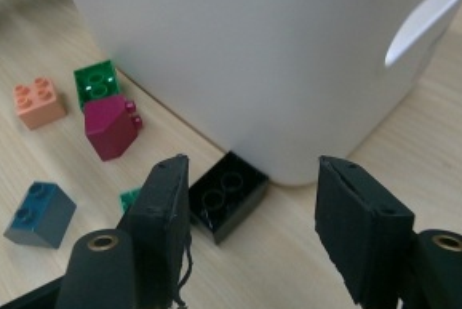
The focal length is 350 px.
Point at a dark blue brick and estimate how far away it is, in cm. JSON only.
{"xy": [39, 213], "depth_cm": 20.1}
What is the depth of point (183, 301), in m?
0.187
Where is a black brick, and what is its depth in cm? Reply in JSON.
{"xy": [229, 194], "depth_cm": 20.6}
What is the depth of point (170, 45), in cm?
19.0
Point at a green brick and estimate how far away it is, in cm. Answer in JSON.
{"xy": [96, 82], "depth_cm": 27.2}
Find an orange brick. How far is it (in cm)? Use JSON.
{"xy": [37, 103], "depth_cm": 26.9}
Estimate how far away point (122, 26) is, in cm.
22.4
